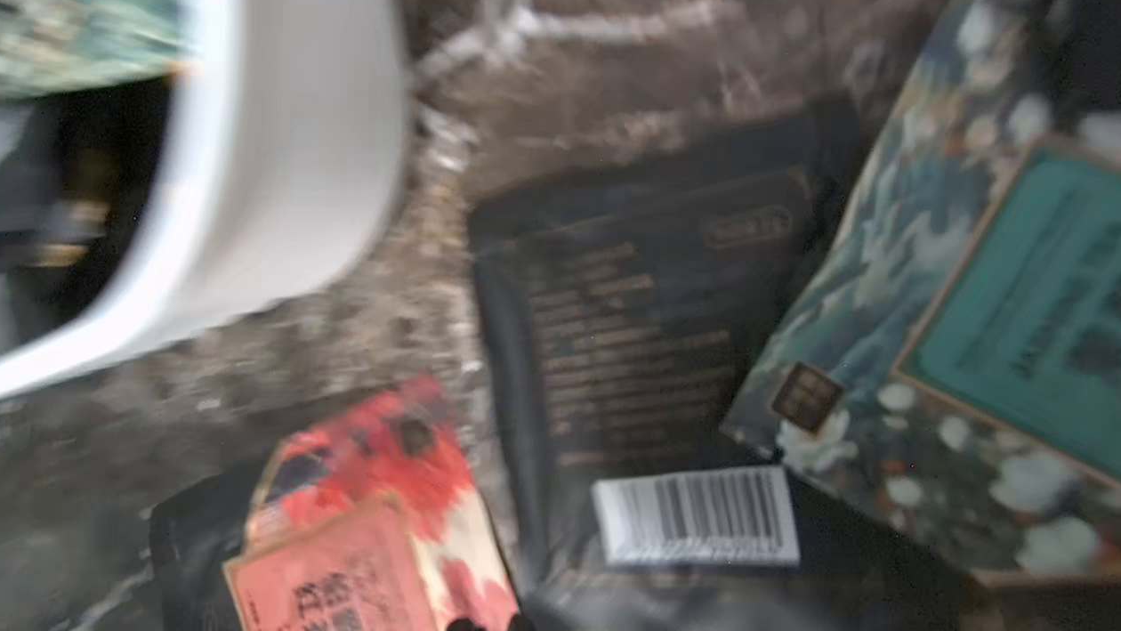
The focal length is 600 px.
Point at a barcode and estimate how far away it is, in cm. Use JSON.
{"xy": [694, 517], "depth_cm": 11.5}
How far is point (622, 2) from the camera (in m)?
0.122
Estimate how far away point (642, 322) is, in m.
0.119
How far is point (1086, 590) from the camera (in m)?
0.087
